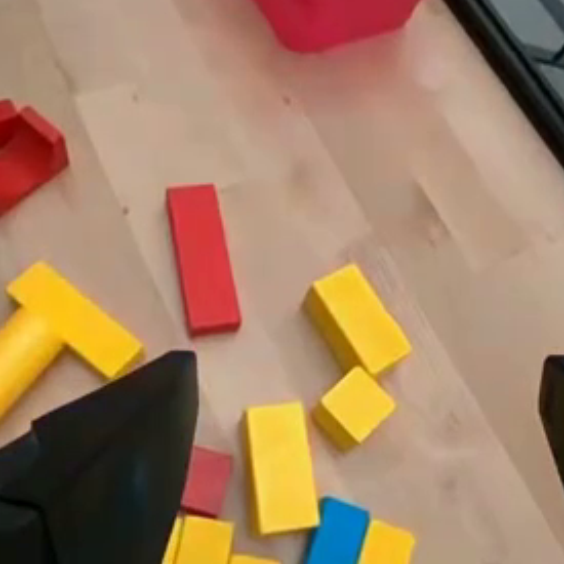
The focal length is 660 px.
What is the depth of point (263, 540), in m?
0.334
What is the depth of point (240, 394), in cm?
36.6
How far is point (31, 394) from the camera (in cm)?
34.2
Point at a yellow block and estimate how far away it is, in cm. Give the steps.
Location: (282, 478)
Edge pixels: (273, 405), (287, 529)
Size in the image = √((287 - 273)² + (529 - 405)²) = 125 px
True size ≈ 5.9 cm
Depth = focal length · true size / size in the image = 660 · 5.9 / 125 = 31.2 cm
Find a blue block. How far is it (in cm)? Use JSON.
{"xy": [333, 554], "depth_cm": 32.3}
